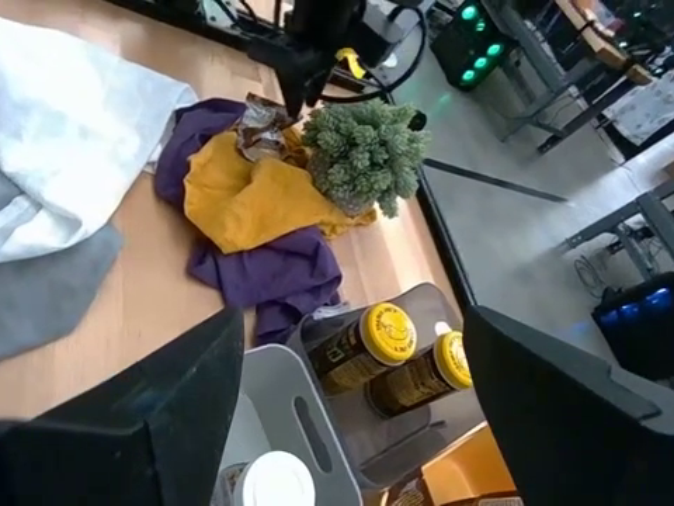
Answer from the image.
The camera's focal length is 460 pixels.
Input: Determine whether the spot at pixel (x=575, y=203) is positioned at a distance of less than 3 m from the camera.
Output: no
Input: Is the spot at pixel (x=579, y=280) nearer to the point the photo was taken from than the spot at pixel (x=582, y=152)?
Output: yes
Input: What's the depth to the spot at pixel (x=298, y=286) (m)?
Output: 0.44 m
